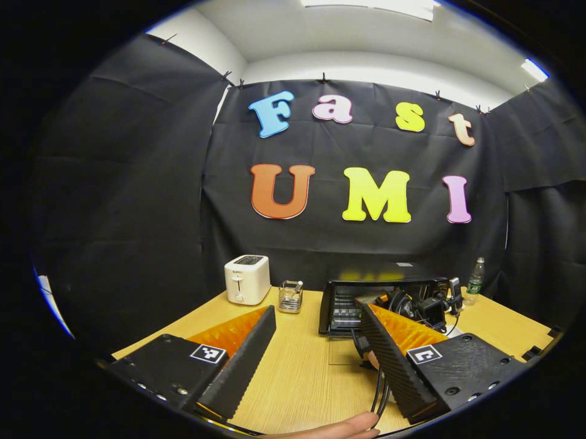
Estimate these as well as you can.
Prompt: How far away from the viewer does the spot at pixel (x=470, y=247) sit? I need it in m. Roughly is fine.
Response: 0.70 meters

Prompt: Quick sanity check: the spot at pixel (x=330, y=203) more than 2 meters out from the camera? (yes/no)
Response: no

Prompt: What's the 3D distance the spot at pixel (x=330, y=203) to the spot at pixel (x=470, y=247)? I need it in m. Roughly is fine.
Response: 0.82 meters

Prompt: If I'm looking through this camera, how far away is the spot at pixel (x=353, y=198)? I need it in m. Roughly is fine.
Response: 0.86 meters

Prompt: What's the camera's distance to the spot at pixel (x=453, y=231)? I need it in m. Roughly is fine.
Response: 0.73 meters

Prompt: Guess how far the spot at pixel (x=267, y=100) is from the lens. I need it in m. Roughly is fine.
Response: 0.92 meters

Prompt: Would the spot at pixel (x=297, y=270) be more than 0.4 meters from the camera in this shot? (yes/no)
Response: yes

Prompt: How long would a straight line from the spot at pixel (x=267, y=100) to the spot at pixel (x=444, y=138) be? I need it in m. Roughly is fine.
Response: 1.03 meters

